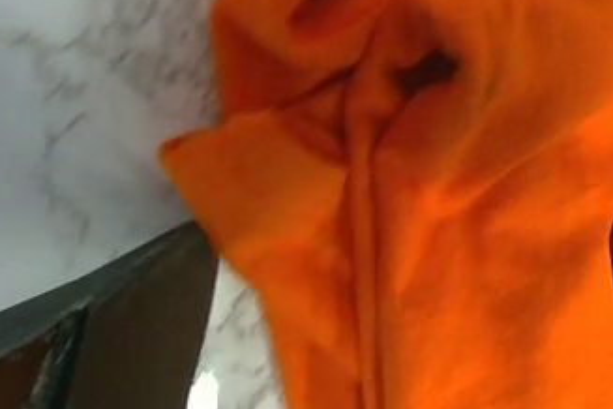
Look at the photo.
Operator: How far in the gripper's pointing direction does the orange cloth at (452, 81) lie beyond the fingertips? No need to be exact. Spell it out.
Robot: One centimetre.
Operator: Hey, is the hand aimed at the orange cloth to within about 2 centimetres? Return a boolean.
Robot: False
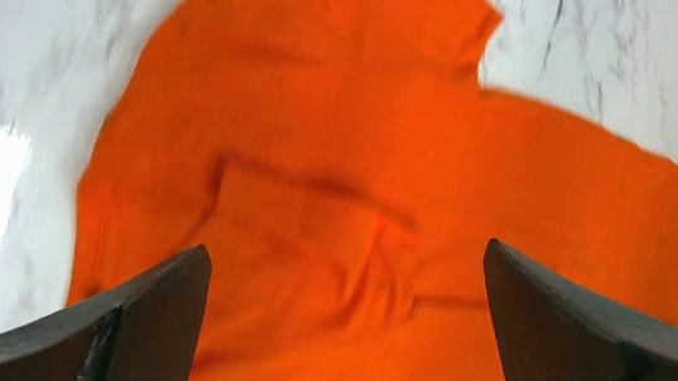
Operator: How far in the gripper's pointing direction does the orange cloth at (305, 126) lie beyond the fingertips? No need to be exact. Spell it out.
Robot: Sixteen centimetres.
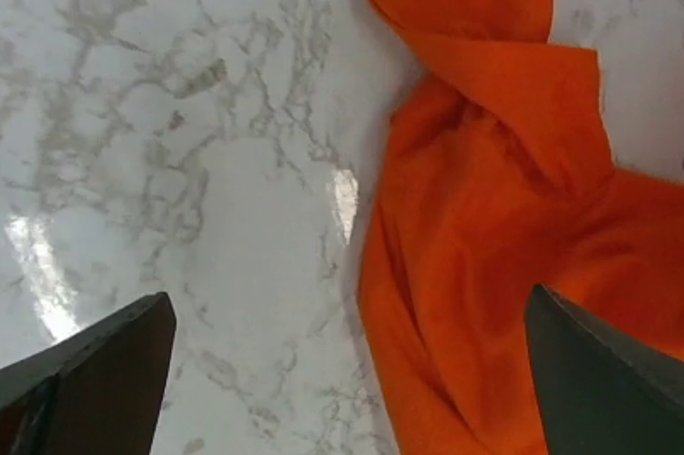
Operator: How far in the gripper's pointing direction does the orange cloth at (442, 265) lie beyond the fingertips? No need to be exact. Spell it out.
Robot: Nine centimetres.
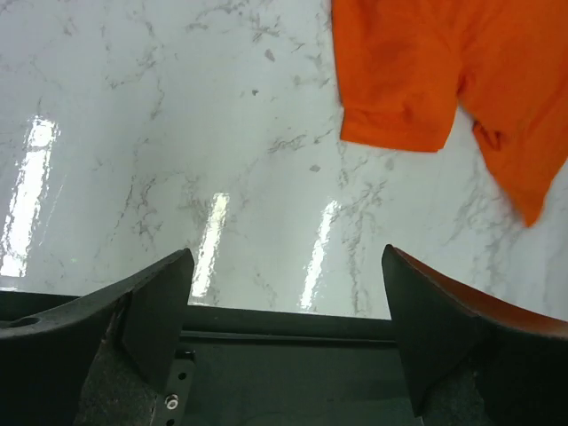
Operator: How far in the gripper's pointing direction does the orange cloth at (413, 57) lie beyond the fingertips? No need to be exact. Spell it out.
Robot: Twenty-five centimetres.
